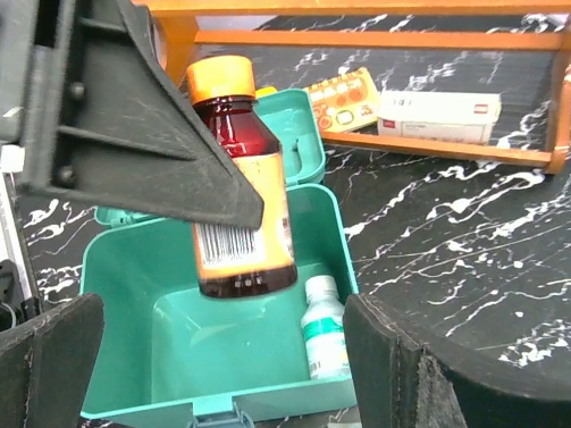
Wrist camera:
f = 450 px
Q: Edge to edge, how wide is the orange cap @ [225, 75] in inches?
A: 0.6 inches
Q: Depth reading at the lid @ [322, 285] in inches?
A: 15.8 inches
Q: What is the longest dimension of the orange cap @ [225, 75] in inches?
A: 1.1 inches
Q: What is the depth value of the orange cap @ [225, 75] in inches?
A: 7.1 inches
